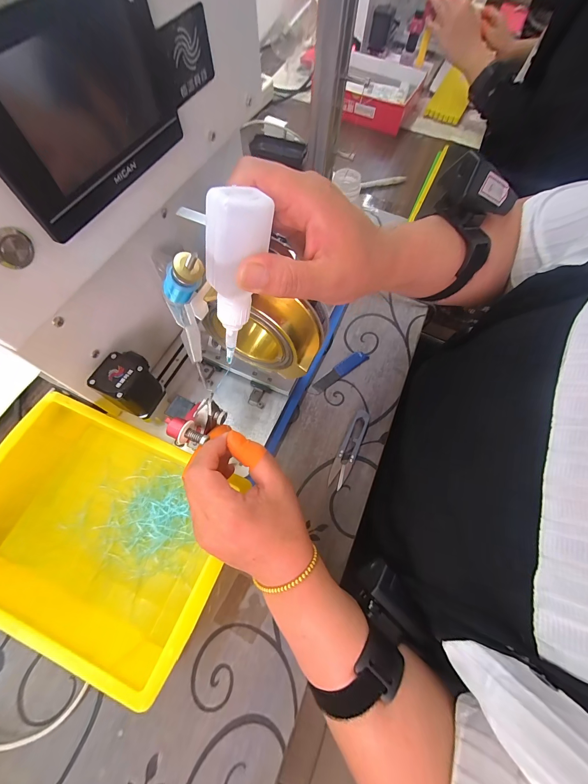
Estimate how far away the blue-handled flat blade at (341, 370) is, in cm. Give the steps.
Endpoints: (315, 390), (365, 353)
Real size ≈ 8.9 cm
Apparent size = √((365 − 315)² + (390 − 353)²) = 62 px
Focal length ≈ 300 px
Distance from the camera = focal length × real size ÷ apparent size = 300 × 8.9 ÷ 62 = 43.1 cm
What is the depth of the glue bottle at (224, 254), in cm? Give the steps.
Endpoints: (230, 186), (230, 363)
Real size ≈ 11.0 cm
Apparent size = 363 − 186 = 177 px
Distance from the camera = focal length × real size ÷ apparent size = 300 × 11.0 ÷ 177 = 18.6 cm
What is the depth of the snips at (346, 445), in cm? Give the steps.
Endpoints: (362, 409), (329, 486)
Real size ≈ 10.4 cm
Apparent size = √((362 − 329)² + (486 − 409)²) = 84 px
Distance from the camera = focal length × real size ÷ apparent size = 300 × 10.4 ÷ 84 = 37.1 cm
